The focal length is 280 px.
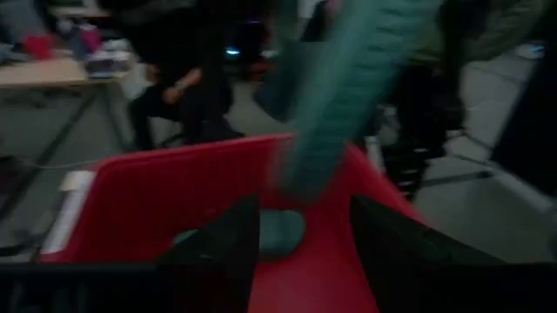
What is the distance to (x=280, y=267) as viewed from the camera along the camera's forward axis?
20.06 inches

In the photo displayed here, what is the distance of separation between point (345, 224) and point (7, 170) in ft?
9.211

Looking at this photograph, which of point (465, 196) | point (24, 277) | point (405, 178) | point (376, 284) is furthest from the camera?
point (465, 196)

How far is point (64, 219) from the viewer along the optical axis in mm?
361

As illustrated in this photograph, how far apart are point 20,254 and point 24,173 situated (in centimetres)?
93.5

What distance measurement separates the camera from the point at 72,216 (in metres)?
0.365

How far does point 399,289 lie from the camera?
0.071 m

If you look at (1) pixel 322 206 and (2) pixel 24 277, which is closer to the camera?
(2) pixel 24 277

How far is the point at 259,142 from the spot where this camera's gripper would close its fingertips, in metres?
0.414

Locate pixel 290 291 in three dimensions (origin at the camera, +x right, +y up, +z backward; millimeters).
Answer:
(16, -224, -473)

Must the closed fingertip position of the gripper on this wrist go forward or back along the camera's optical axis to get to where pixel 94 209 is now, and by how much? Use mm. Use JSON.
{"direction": "forward", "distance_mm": 298}

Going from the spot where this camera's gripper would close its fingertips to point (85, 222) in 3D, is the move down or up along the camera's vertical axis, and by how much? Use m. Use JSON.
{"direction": "down", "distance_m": 0.067}

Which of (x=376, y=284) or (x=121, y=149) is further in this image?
(x=121, y=149)

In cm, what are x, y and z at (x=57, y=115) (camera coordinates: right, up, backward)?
(-241.5, 47.1, -301.1)

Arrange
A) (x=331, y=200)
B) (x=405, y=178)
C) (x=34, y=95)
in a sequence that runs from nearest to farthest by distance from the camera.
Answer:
(x=331, y=200) < (x=405, y=178) < (x=34, y=95)

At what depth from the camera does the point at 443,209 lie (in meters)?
1.596

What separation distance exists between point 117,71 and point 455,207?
212.6cm

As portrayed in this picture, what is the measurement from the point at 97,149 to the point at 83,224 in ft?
8.109

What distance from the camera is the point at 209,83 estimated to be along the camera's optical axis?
555 millimetres

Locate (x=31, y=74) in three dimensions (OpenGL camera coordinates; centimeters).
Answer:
(-168.8, 57.3, -189.2)

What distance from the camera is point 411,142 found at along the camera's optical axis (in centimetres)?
81.0

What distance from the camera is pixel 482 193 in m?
1.698

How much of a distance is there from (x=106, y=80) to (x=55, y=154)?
1.241 m

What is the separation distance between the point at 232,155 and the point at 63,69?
6.859ft

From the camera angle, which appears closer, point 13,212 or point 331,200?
point 331,200

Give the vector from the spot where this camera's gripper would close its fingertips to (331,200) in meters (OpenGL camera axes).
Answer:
(0.089, -0.062, -0.442)

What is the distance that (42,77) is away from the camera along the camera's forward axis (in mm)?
1803
